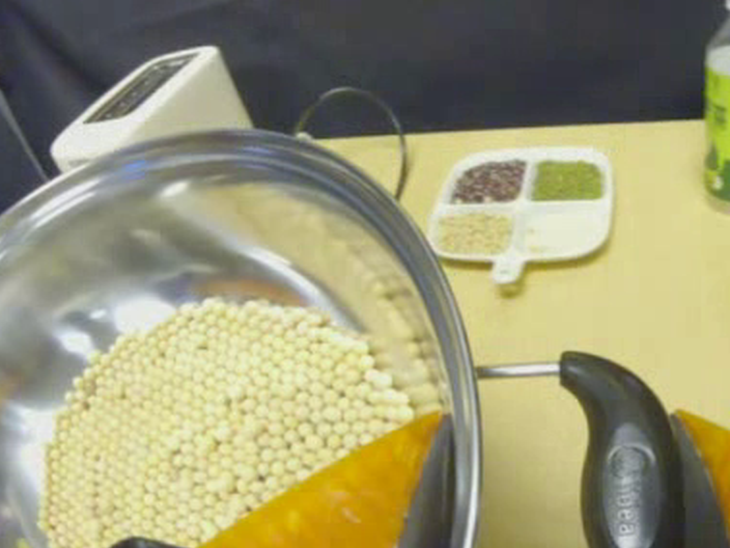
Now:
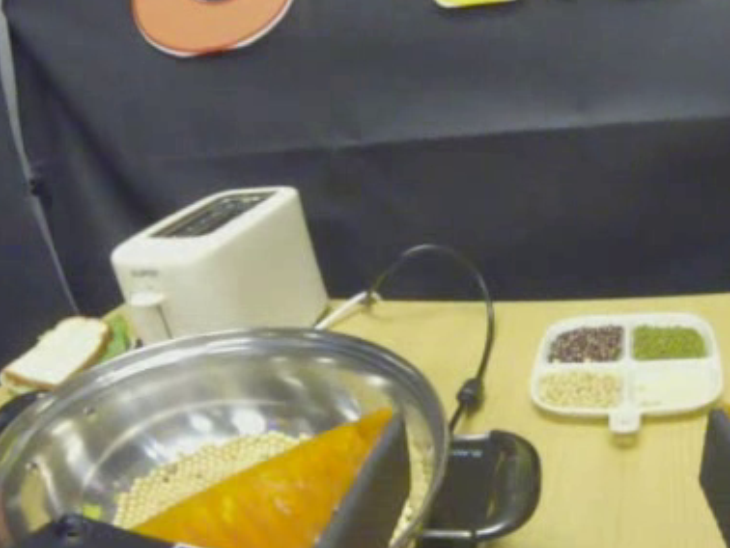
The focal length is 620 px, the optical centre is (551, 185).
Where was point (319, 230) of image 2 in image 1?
[247, 79]
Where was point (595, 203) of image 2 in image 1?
[513, 35]
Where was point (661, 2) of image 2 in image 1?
out of view
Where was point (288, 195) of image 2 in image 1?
[210, 54]
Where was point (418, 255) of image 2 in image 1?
[335, 97]
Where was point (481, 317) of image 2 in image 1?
[396, 151]
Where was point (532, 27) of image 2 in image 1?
out of view
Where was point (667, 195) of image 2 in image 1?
[584, 26]
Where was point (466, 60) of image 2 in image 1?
out of view
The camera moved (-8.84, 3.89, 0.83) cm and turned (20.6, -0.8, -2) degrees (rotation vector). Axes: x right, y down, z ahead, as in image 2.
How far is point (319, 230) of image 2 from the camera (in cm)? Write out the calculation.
In image 1: (247, 79)
Lens distortion: too large to triangulate
Depth by eye: about 79.1 cm
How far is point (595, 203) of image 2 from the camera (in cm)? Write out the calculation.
In image 1: (513, 35)
Lens distortion: too large to triangulate
Depth by eye: about 76.0 cm
